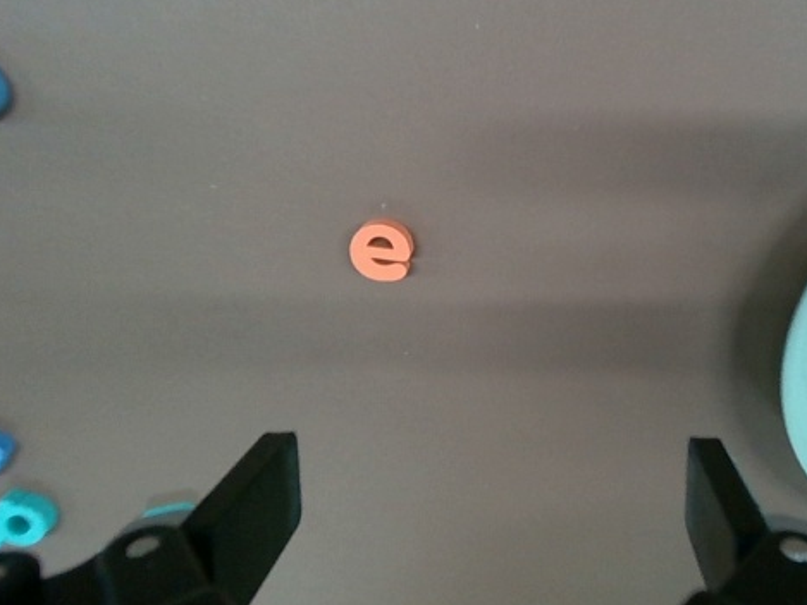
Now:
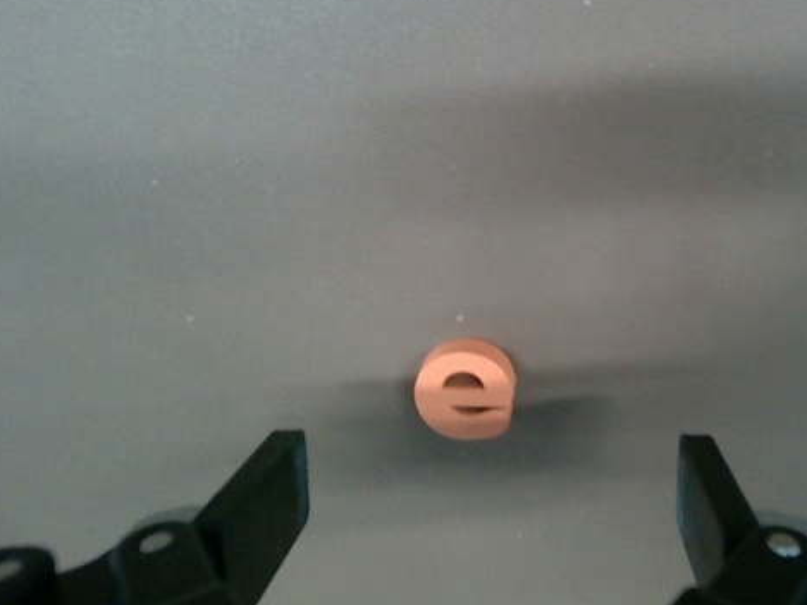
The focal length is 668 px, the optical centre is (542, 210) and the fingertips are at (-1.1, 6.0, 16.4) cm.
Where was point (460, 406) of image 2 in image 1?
[376, 258]
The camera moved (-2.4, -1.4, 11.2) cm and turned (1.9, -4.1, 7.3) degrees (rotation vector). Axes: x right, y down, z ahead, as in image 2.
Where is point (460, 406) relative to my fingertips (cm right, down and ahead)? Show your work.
Match in image 1: (376, 258)
Lens distortion: small
Without the rotation = (376, 258) rotated by (-1.9, 4.1, -7.3) degrees = (434, 297)
Parallax in y = 297 − 406 = -109 px
Pixels from centre = 297 − 210 = 87 px
Depth = (focal length × move down − pixels from centre × move ahead) ÷ parallax = (668 × (-1.4) − 87 × 11.2) ÷ (-109) = (-935.2 − 974.4) ÷ (-109) = -1909.6 ÷ (-109) = 17.5 cm
Right of the camera = (x − centre x) × depth ÷ focal length = (460 − 542) × 17.5 ÷ 668 = -2.1 cm
Down from the camera = (y − centre y) × depth ÷ focal length = (406 − 210) × 17.5 ÷ 668 = 5.1 cm
From the fingertips = (right, down, depth) − fingertips = (-2.1, 5.1, 17.5) − (-1.1, 6.0, 16.4) = (-1.0, -0.9, 1.1) cm
Between the fingers? maybe
